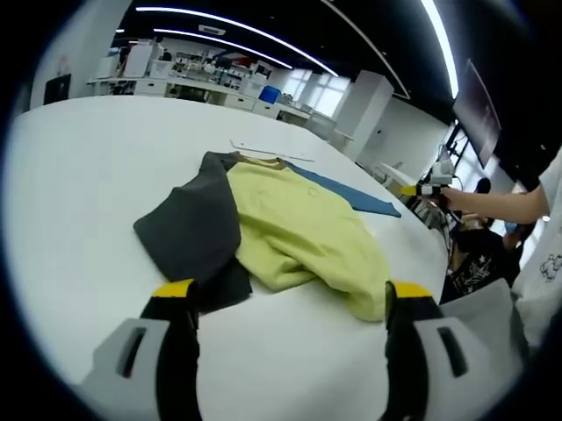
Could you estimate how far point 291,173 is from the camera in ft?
1.487

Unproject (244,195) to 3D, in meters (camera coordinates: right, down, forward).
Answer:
(-0.072, -0.017, 0.294)

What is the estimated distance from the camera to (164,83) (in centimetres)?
138.3

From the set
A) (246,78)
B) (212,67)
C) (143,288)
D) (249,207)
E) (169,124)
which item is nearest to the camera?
(143,288)

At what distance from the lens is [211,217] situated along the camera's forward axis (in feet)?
0.675

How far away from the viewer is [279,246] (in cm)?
22.2

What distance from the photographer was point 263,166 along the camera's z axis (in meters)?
0.418

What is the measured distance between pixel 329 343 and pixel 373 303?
0.069 m

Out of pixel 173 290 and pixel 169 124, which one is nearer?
pixel 173 290

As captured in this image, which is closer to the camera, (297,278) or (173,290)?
(173,290)

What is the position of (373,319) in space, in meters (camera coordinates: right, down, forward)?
(0.107, 0.144, 0.184)

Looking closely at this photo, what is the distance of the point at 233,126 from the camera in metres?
0.614

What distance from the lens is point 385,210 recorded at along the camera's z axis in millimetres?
546

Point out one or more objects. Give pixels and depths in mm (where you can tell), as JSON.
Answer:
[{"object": "white table", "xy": [88, 175]}, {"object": "garment", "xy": [272, 228], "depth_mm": 233}]

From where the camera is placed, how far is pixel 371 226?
0.412 m

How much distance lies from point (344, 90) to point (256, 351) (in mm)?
6193

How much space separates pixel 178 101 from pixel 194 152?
0.628 meters

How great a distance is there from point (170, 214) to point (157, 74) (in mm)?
2329
